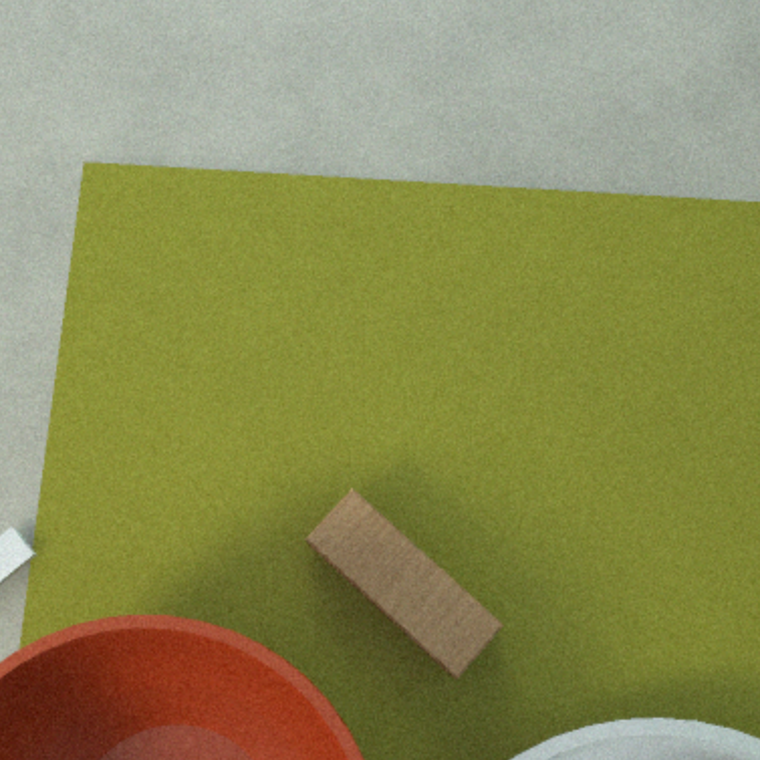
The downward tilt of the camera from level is 75 deg.
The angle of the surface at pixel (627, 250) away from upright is 90 deg.
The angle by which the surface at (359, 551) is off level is 0 deg.
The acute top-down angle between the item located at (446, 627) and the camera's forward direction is 49 deg.
